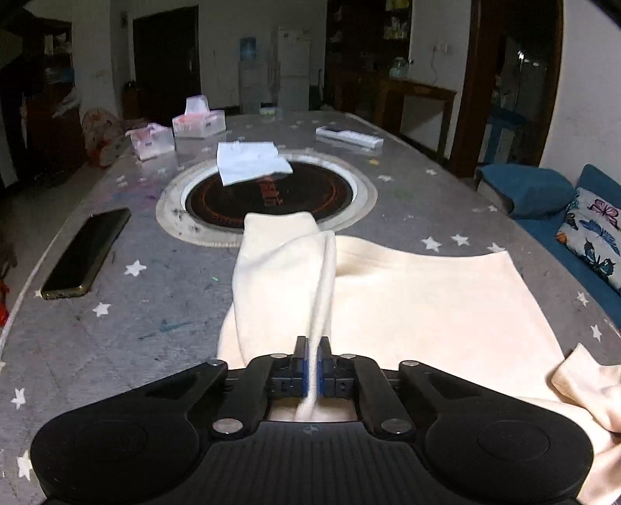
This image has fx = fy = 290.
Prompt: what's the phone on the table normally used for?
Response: calls, messages and apps

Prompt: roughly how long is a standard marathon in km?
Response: about 42 km

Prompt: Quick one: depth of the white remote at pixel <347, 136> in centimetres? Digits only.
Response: 57.4

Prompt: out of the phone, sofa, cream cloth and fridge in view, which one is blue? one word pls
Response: Sofa

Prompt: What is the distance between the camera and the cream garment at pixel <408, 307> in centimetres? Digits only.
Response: 21.9

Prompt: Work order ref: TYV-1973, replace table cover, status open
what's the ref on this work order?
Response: TYV-1973

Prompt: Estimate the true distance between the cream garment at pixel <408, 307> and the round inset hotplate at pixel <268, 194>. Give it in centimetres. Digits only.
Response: 25.2

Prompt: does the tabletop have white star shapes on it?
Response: Yes, there are white stars on the tabletop.

